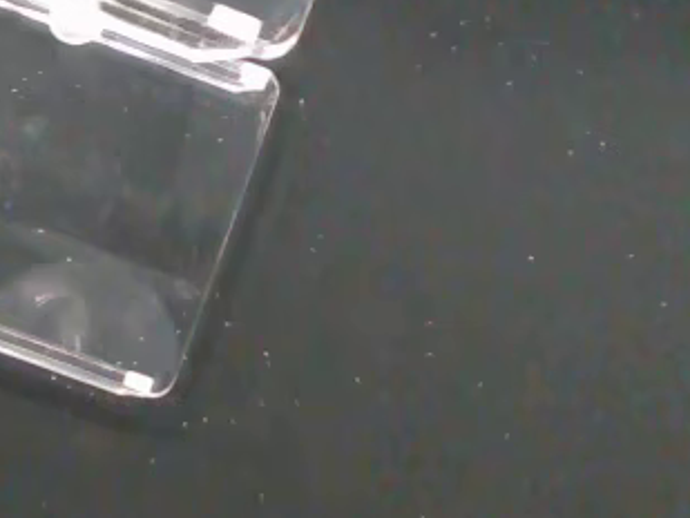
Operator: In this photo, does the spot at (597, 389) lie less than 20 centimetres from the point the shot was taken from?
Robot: no
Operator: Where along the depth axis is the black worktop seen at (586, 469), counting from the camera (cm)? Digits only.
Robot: 35.5
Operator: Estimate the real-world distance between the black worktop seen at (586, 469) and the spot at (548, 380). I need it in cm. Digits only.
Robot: 2.5
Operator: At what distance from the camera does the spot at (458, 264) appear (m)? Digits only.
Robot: 0.367
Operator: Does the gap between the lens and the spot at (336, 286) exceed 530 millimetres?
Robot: no
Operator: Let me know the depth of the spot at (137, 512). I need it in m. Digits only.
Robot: 0.330
